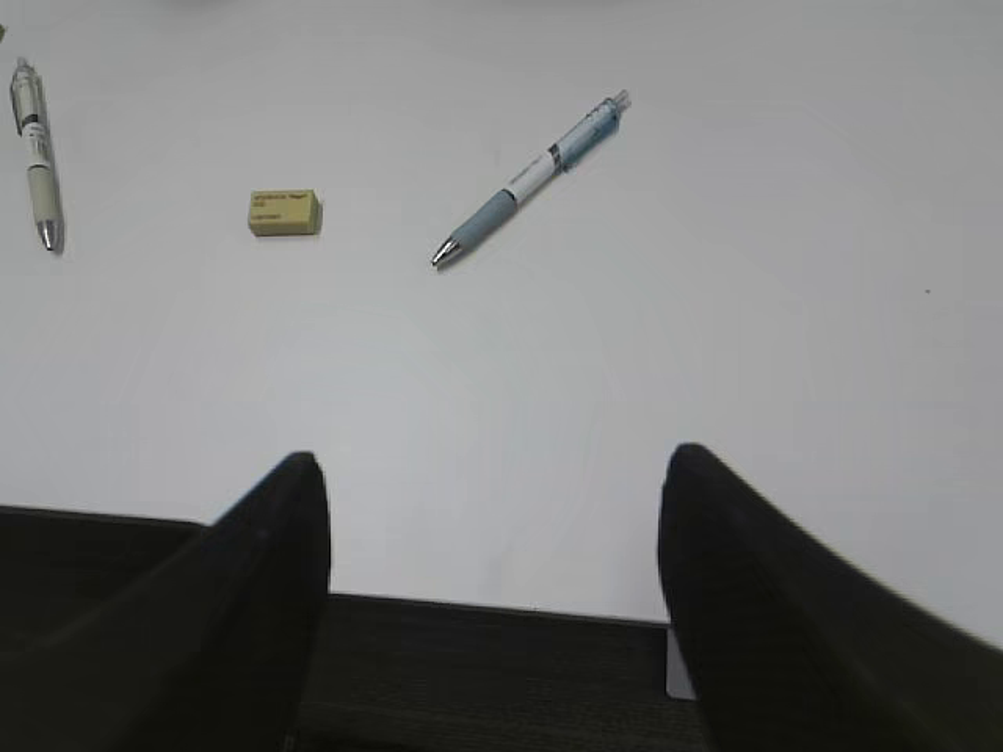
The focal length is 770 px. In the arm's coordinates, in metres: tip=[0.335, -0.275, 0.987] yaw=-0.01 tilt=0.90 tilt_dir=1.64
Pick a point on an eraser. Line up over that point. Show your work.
Eraser: pixel (279, 212)
Where the gripper would land: (559, 714)
Offset right in the image ≈ -0.123 m
Offset up in the image ≈ 0.206 m
Image right, in the arm's axes = (cos(yaw), sin(yaw)) = (cos(-0.01), sin(-0.01)) = (1.000, -0.010)
Image up, in the arm's axes = (-sin(yaw), cos(yaw)) = (0.010, 1.000)
Move = offset right × image right + offset up × image up = -0.123 × (1.000, -0.010) + 0.206 × (0.010, 1.000) = (-0.121, 0.207) m
New position = tip + move = (0.335, -0.275) + (-0.121, 0.207) = (0.214, -0.068) m
Length of the move = √((-0.121)² + 0.207²) = 0.240 m
Lined up to begin with (within 0.02 m)? 0.240 ≥ 0.02, so no
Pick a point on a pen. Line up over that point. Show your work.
Pen: pixel (601, 124)
Where the gripper would land: (559, 714)
Offset right in the image ≈ 0.041 m
Offset up in the image ≈ 0.255 m
Image right, in the arm's axes = (cos(yaw), sin(yaw)) = (cos(-0.01), sin(-0.01)) = (1.000, -0.010)
Image up, in the arm's axes = (-sin(yaw), cos(yaw)) = (0.010, 1.000)
Move = offset right × image right + offset up × image up = 0.041 × (1.000, -0.010) + 0.255 × (0.010, 1.000) = (0.044, 0.255) m
New position = tip + move = (0.335, -0.275) + (0.044, 0.255) = (0.379, -0.020) m
Length of the move = √(0.044² + 0.255²) = 0.259 m
Lined up to begin with (within 0.02 m)? 0.259 ≥ 0.02, so no
